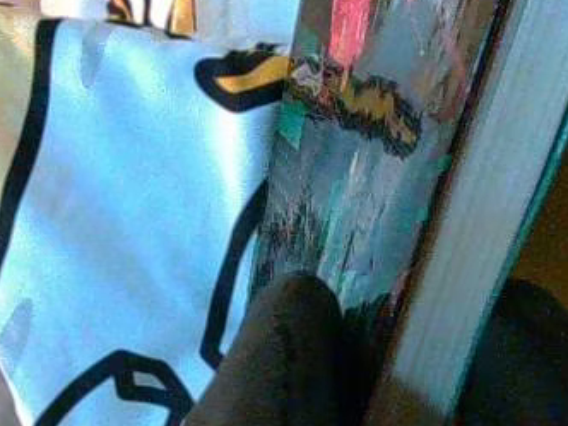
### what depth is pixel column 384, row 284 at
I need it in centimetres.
8.2

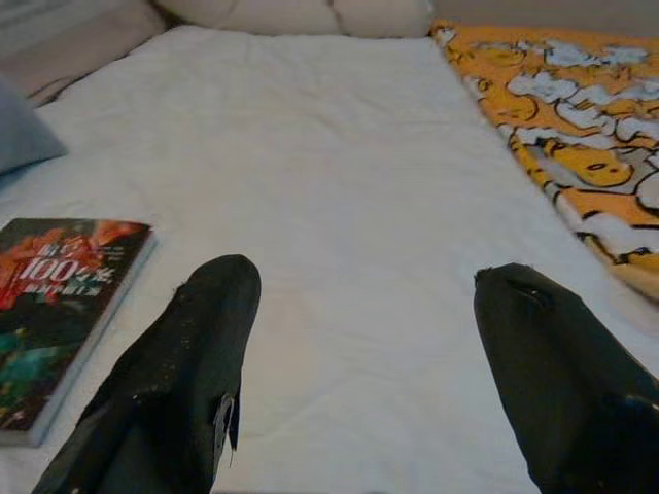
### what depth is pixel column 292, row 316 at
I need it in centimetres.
36.3

